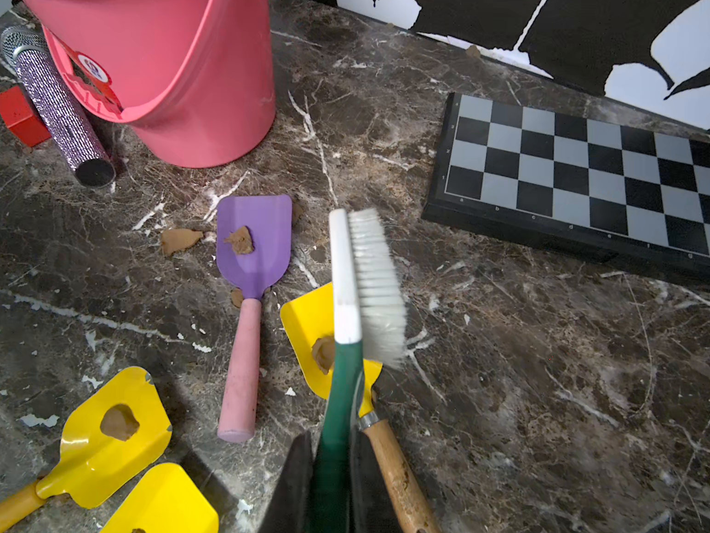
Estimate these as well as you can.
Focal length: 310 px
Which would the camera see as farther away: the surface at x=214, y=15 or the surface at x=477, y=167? The surface at x=477, y=167.
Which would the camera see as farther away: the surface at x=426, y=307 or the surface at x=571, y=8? The surface at x=571, y=8.
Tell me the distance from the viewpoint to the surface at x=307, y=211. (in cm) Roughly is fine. 32 cm.
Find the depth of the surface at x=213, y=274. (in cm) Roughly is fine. 28 cm.
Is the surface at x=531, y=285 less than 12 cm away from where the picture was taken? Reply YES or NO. NO.
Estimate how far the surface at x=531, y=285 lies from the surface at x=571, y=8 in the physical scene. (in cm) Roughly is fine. 32 cm.
